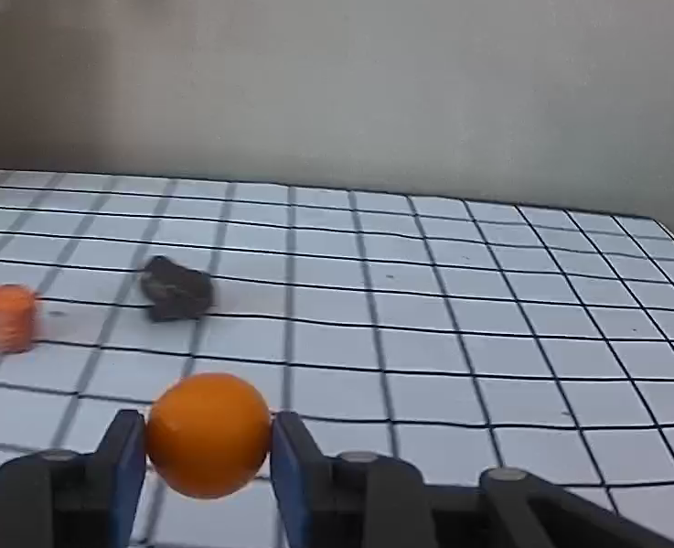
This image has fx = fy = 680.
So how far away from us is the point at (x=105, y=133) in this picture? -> ~21.9 inches
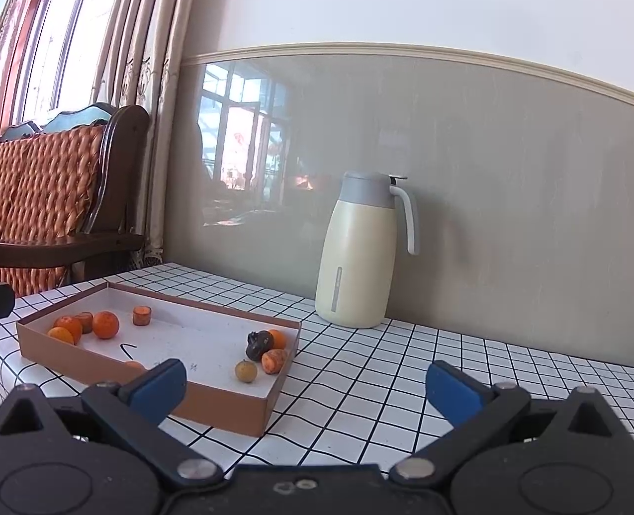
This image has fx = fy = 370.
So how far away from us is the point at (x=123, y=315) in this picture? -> ~21.0 inches
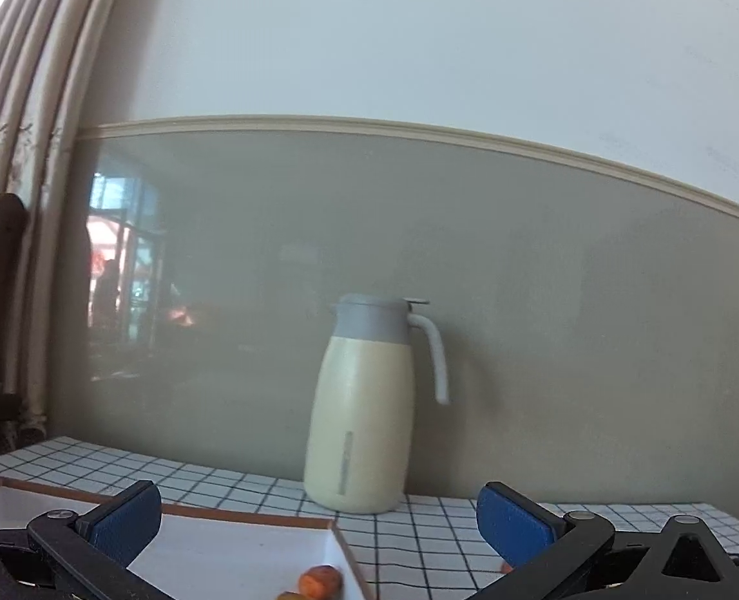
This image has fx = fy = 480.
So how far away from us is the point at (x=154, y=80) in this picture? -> ~31.5 inches
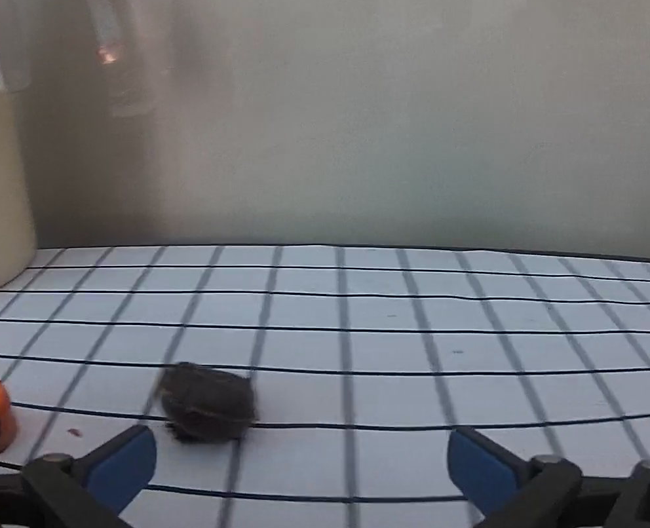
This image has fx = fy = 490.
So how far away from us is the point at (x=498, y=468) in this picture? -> ~4.0 inches
